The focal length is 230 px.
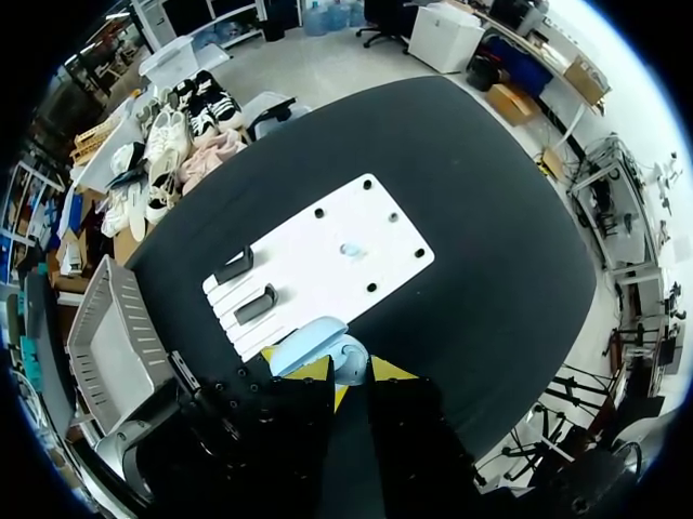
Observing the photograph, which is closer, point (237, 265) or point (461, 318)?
point (237, 265)

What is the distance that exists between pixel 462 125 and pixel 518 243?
0.26m

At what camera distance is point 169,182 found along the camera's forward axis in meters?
0.50

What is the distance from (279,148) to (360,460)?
513 millimetres

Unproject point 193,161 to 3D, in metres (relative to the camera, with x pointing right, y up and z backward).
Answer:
(-0.480, 0.335, -0.512)

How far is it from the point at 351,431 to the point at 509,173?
53.0cm

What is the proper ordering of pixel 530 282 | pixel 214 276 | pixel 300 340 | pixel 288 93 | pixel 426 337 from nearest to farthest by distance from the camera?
pixel 300 340 < pixel 214 276 < pixel 426 337 < pixel 530 282 < pixel 288 93

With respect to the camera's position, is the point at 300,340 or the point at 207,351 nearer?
the point at 300,340

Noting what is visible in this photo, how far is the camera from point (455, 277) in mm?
305

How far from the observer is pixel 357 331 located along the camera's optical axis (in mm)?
289

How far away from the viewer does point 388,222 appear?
30.5 cm

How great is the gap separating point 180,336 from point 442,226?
44.1cm

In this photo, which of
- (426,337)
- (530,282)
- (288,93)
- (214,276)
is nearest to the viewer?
(214,276)

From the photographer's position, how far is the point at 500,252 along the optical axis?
0.32 metres

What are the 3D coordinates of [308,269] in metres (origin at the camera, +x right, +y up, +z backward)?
(-0.056, 0.002, -0.291)

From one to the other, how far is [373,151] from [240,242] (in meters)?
0.25

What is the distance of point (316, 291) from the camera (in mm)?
288

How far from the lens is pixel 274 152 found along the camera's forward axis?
1.066ft

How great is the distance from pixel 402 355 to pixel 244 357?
0.705ft

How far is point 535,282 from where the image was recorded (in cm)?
31.2

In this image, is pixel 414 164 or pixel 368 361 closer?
pixel 368 361

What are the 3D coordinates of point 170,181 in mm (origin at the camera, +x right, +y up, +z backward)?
(-559, 281, -501)

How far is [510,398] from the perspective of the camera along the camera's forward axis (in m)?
0.28
